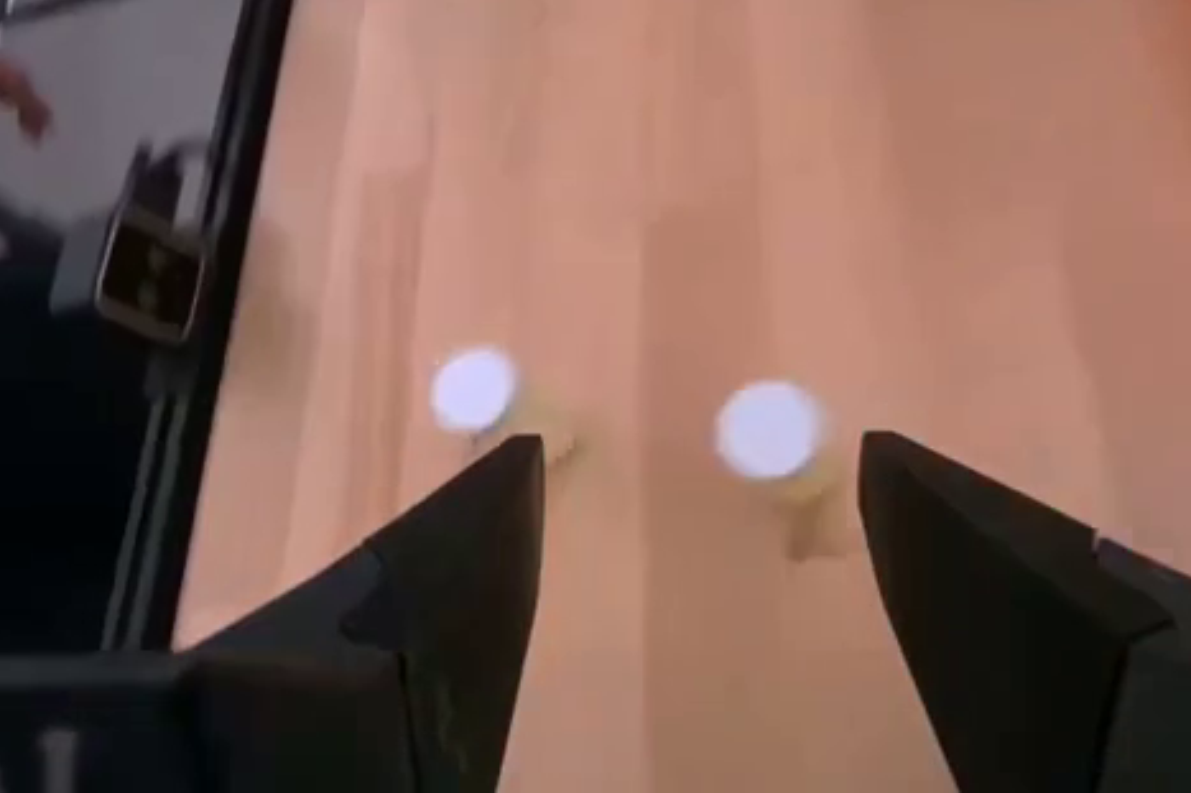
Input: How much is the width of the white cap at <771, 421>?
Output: 0.027 metres
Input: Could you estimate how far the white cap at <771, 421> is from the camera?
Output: 0.217 metres
